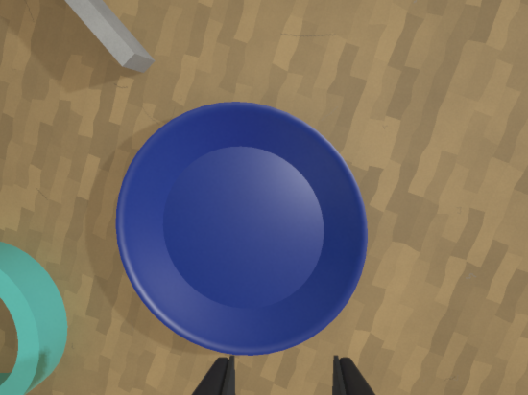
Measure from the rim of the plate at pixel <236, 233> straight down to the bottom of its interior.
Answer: 10 mm
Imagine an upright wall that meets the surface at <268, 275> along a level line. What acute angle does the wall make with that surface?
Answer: 90°
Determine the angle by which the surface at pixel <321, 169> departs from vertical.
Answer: 65°
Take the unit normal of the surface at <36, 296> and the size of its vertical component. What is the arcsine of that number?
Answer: 0°
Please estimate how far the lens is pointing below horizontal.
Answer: 75°
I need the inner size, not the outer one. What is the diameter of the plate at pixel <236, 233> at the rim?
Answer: 134 mm
